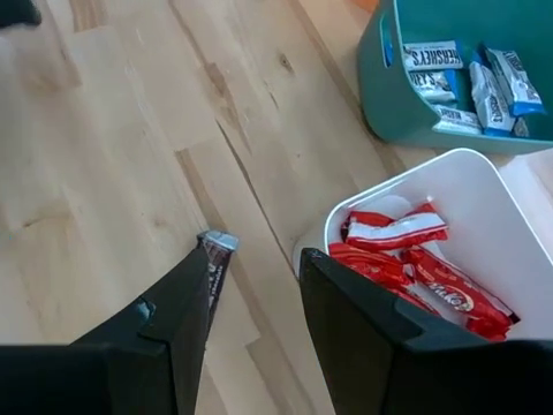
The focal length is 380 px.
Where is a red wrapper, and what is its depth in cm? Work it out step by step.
Position in the image: (421, 228)
Opposite edges: (347, 234), (444, 222)
Apparent size = √((444 - 347)² + (234 - 222)²) = 98 px
Physical size ≈ 7.9 cm
Distance = focal length · physical size / apparent size = 380 · 7.9 / 98 = 30.6 cm
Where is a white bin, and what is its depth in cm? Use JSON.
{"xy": [492, 247], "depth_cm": 26.8}
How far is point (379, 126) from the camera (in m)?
0.32
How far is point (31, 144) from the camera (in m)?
0.28
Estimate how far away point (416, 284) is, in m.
0.29
